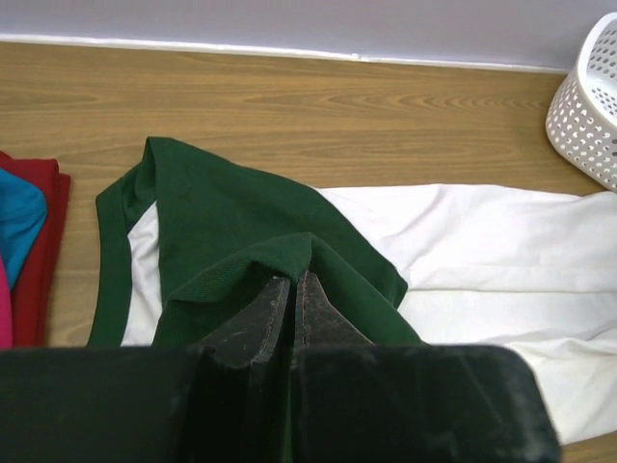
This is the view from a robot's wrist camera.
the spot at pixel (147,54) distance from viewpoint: 0.416 meters
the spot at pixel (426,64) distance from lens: 0.504 meters
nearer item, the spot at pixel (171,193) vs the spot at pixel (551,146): the spot at pixel (171,193)
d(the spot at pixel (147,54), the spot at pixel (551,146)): 0.510 meters
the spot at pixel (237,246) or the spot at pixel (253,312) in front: the spot at pixel (253,312)
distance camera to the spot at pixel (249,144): 0.394 meters
